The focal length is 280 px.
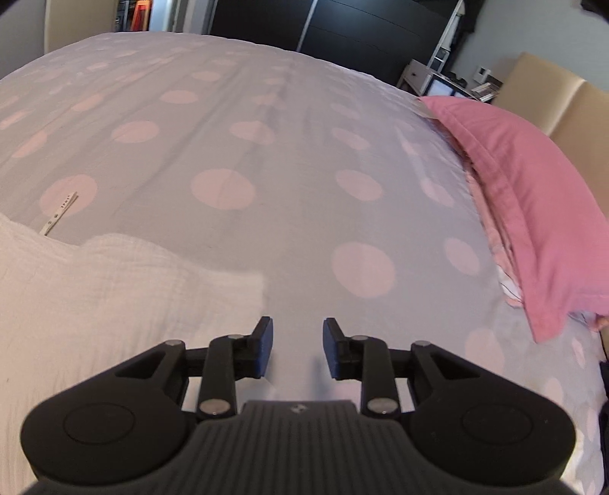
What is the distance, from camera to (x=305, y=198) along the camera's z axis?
32.8 cm

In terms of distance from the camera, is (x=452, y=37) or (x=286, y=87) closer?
(x=286, y=87)

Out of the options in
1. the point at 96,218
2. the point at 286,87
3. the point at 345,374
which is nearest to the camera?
the point at 345,374

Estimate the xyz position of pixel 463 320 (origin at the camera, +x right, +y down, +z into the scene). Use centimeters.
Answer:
(18.2, 7.3, 28.4)

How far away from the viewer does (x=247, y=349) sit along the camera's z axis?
97 millimetres

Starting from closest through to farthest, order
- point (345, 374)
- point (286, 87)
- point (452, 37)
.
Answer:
point (345, 374) → point (286, 87) → point (452, 37)

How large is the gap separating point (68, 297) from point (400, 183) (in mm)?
457

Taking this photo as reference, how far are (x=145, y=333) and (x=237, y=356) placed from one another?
12.7cm

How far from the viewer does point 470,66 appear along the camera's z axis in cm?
133.2

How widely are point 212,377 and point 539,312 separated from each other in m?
0.476

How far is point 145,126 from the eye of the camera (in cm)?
33.3

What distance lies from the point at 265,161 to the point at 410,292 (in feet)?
0.778

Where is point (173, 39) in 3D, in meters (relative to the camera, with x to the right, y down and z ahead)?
(-0.465, -0.777, 0.722)

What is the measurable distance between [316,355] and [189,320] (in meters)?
0.101

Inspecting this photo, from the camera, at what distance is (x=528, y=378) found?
25.8 cm

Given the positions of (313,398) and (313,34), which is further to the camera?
(313,34)

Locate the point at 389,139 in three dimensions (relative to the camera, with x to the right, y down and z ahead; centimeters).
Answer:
(18.1, -24.7, 54.7)

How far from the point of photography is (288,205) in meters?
0.311

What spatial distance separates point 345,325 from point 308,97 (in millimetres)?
530

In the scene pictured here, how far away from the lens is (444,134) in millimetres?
721

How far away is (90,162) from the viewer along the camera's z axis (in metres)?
0.260

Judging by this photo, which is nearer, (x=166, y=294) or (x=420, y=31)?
(x=166, y=294)

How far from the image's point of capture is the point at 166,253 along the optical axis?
22.6cm
